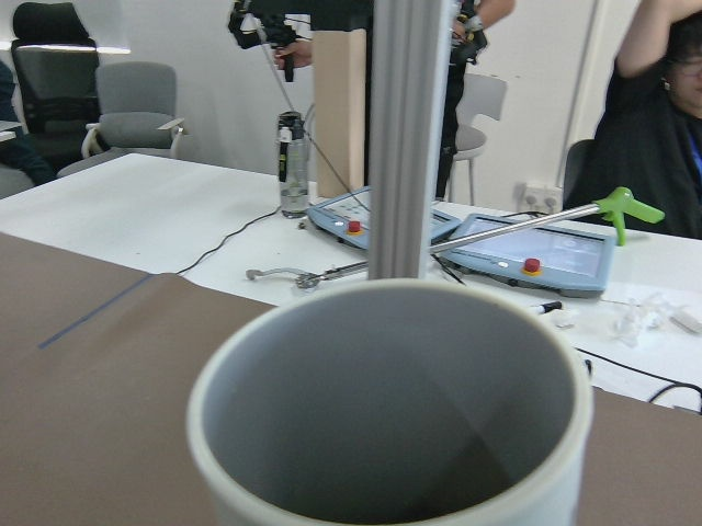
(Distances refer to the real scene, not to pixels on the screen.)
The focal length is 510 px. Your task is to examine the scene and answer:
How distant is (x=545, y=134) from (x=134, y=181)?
1.753 m

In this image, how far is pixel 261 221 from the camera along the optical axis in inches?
46.91

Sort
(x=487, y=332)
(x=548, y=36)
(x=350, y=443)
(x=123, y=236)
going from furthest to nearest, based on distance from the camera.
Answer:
(x=548, y=36)
(x=123, y=236)
(x=350, y=443)
(x=487, y=332)

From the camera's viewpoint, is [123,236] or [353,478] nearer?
[353,478]

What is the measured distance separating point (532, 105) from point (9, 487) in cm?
229.9

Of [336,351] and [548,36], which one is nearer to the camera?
[336,351]

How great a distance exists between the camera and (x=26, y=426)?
20.23 inches

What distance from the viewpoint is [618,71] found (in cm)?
129.4

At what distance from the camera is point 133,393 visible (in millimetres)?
554

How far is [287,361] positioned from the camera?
133 millimetres

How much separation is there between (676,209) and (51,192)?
158.9 cm

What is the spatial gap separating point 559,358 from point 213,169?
1.528 m

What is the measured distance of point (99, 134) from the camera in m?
2.682

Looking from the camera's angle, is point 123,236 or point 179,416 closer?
point 179,416

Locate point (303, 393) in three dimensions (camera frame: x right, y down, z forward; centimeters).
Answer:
(-1.3, 3.6, 13.8)

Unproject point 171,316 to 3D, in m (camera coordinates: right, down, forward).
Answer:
(-0.242, 0.074, 0.681)

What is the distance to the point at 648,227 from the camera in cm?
120.1

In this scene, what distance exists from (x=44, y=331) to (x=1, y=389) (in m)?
0.108

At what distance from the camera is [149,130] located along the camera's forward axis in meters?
2.576

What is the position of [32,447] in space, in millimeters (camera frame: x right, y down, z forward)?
(-311, 182, 491)

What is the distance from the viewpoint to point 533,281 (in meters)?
0.890

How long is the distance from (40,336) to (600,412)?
0.667 metres

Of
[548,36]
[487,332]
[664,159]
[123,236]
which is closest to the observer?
[487,332]
